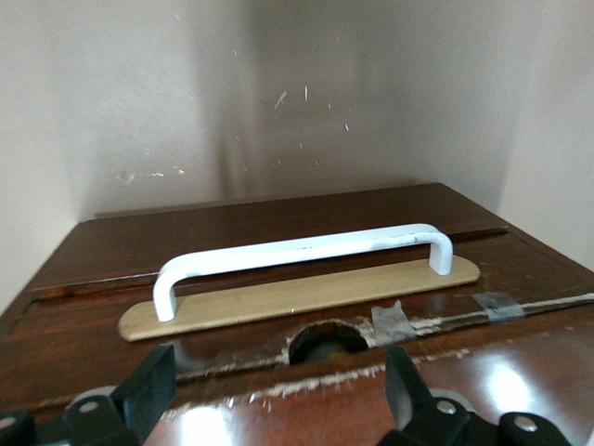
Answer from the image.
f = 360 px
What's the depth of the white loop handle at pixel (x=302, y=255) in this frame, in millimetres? That's 187 millimetres.
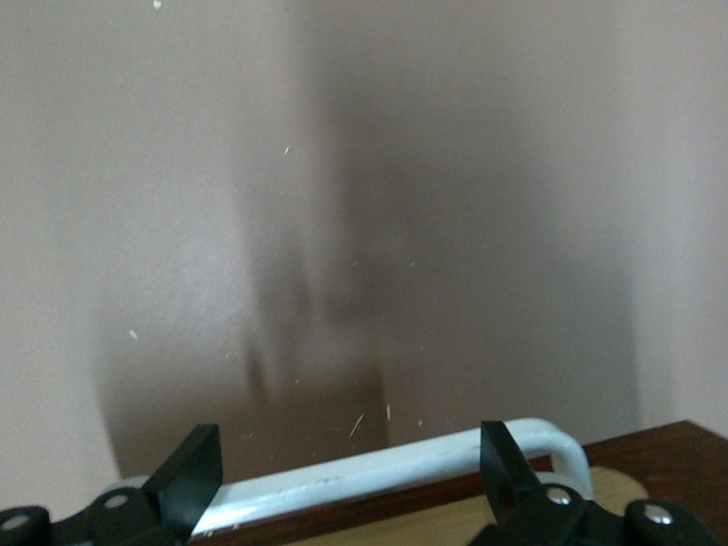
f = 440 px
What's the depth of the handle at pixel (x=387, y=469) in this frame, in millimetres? That's 150 millimetres.
